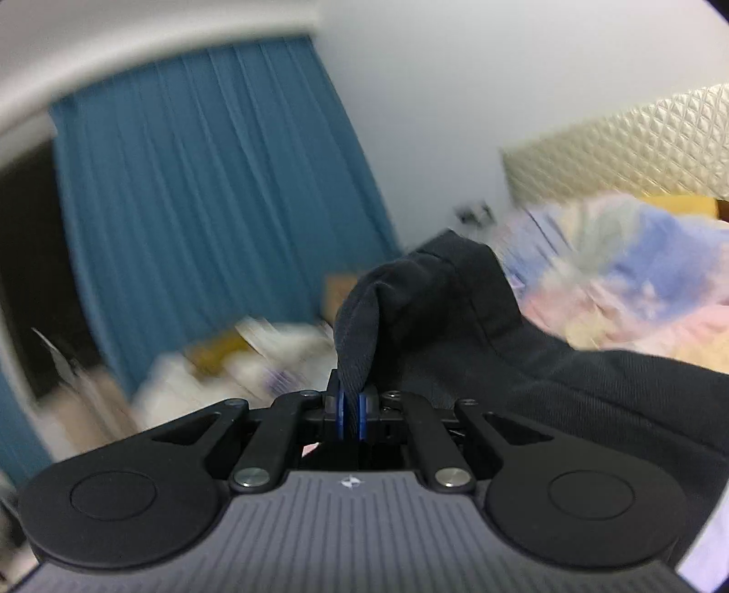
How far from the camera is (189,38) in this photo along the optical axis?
139.4 cm

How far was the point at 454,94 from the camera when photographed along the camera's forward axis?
51.57 inches

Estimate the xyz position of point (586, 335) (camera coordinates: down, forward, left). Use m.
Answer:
(0.074, 0.514, -0.427)

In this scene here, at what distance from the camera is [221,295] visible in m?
1.651

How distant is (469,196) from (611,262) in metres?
1.072

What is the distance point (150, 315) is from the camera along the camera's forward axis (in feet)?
4.838

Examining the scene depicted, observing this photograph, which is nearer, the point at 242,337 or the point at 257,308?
the point at 242,337

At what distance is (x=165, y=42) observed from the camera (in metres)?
1.323

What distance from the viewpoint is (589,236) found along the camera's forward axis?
0.652 meters

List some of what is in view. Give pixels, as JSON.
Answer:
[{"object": "dark navy woven garment", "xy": [456, 329]}]

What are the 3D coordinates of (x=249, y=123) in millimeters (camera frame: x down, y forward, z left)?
(-980, 1695, 598)

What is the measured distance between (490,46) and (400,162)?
0.878 metres

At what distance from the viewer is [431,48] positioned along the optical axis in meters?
1.254

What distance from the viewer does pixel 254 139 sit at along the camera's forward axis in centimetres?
171.1

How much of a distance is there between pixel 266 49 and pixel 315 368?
1.956 meters

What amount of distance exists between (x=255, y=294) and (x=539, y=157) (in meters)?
1.470

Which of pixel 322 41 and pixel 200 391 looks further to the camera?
pixel 322 41

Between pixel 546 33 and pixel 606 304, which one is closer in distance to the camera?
pixel 606 304
